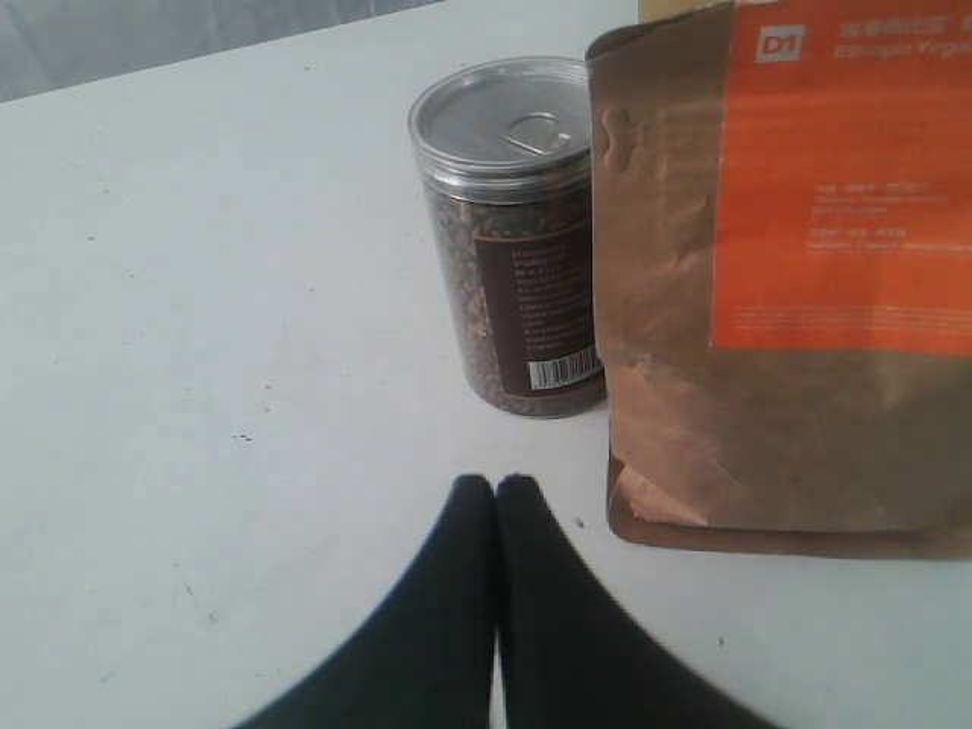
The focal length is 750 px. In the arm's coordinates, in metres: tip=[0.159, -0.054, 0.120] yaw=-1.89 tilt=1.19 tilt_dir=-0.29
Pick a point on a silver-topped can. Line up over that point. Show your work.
Silver-topped can: at (509, 228)
Going straight down, the gripper lands: below the picture
Gap right in the picture ≈ 0.004 m
Gap up in the picture ≈ 0.131 m
Picture right, in the arm's axes = (cos(yaw), sin(yaw)) = (cos(-1.89), sin(-1.89)) = (-0.314, -0.949)
Picture up, in the arm's axes = (-sin(yaw), cos(yaw)) = (0.949, -0.314)
Move = gap right × picture right + gap up × picture up = 0.004 × (-0.314, -0.949) + 0.131 × (0.949, -0.314) = (0.123, -0.045) m
Target = tip + move = (0.159, -0.054) + (0.123, -0.045) = (0.282, -0.099) m
Distance to move = √(0.123² + (-0.045)²) = 0.131 m
Lined up already (within 0.02 m)? 0.131 ≥ 0.02, so no
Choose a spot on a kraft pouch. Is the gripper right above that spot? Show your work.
Kraft pouch: at (788, 302)
Going straight down, the gripper lands: below the picture
Gap right in the picture ≈ 0.075 m
Gap up in the picture ≈ 0.081 m
Picture right, in the arm's axes = (cos(yaw), sin(yaw)) = (cos(-1.89), sin(-1.89)) = (-0.314, -0.949)
Picture up, in the arm's axes = (-sin(yaw), cos(yaw)) = (0.949, -0.314)
Move = gap right × picture right + gap up × picture up = 0.075 × (-0.314, -0.949) + 0.081 × (0.949, -0.314) = (0.053, -0.097) m
Target = tip + move = (0.159, -0.054) + (0.053, -0.097) = (0.212, -0.151) m
Distance to move = √(0.053² + (-0.097)²) = 0.111 m
Lined up (within 0.02 m)? 0.111 ≥ 0.02, so no
